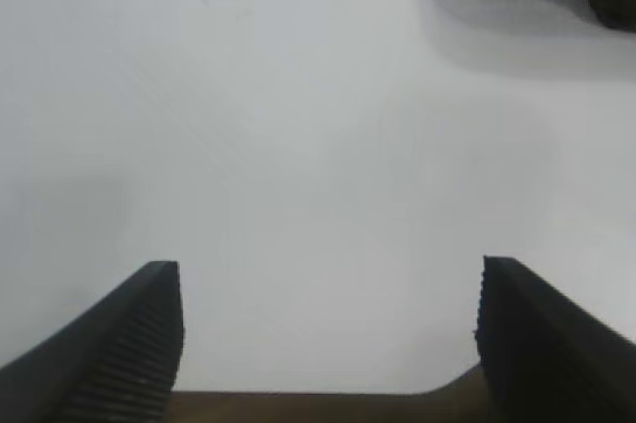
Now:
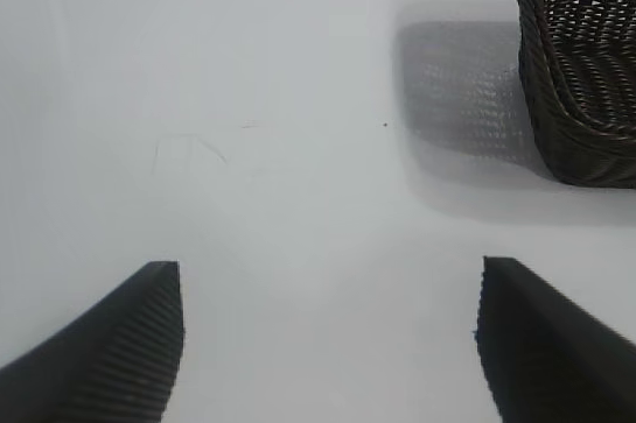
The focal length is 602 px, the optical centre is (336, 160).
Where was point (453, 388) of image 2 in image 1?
[464, 269]
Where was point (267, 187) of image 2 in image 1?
[256, 33]
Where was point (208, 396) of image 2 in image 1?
[201, 279]
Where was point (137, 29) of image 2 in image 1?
out of view
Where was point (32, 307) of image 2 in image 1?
out of view
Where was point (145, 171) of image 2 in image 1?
[108, 13]
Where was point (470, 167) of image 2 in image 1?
[500, 7]
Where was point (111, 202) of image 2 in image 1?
[71, 52]
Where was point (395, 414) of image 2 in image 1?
[401, 297]
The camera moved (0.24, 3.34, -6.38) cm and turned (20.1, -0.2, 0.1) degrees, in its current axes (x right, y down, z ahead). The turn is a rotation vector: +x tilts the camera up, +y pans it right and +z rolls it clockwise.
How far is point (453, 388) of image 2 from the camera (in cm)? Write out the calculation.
In image 1: (464, 269)
Lens distortion: small
With the camera's turn undone = (464, 269) rotated by (-20.1, 0.2, -0.1) degrees = (485, 513)
Shift in y = 513 - 388 = 125 px
Pixels from centre = 513 - 160 = 353 px
Depth = (focal length * move down - pixels from centre * move ahead) / shift = (602 * 3.34 - 353 * (-6.38)) / 125 = (2010.68 - (-2252.14)) / 125 = 4262.82 / 125 = 34.1 cm
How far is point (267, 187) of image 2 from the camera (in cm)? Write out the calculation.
In image 1: (256, 33)
Lens distortion: small
With the camera's turn undone = (256, 33) rotated by (-20.1, 0.2, -0.1) degrees = (259, 247)
Shift in y = 247 - 187 = 60 px
Pixels from centre = 247 - 160 = 87 px
Depth = (focal length * move down - pixels from centre * move ahead) / shift = (602 * 3.34 - 87 * (-6.38)) / 60 = (2010.68 - (-555.06)) / 60 = 2565.74 / 60 = 42.8 cm
